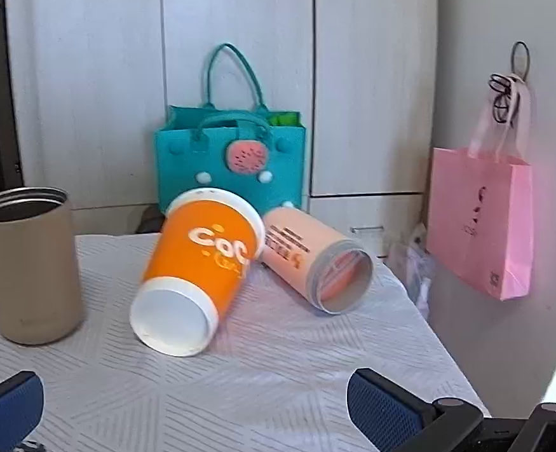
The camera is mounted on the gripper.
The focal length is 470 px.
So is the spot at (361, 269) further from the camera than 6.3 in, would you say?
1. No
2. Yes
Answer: 2
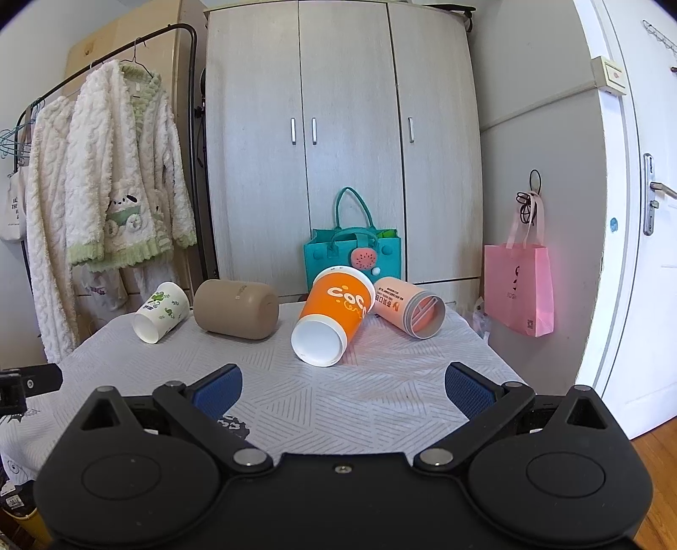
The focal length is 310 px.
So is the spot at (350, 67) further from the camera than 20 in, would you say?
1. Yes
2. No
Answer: 1
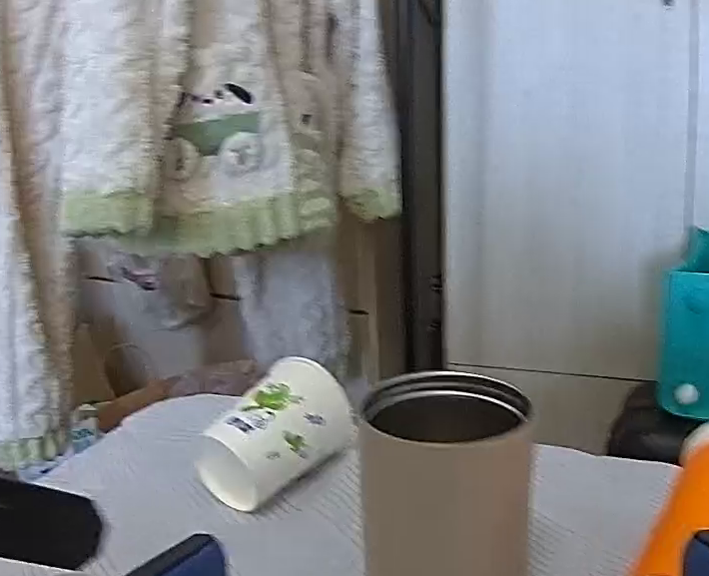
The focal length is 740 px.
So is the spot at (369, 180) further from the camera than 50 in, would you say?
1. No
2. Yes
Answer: 1
